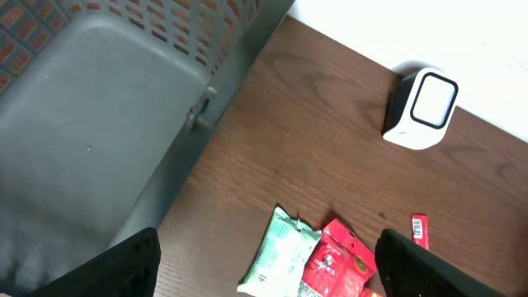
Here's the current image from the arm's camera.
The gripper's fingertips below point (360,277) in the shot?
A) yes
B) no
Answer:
B
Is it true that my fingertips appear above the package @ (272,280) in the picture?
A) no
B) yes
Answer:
B
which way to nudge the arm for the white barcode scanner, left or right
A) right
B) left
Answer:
A
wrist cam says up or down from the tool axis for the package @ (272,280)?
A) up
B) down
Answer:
B
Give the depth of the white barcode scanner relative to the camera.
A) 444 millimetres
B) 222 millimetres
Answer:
A
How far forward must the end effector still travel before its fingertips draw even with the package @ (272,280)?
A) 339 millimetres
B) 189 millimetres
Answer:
B
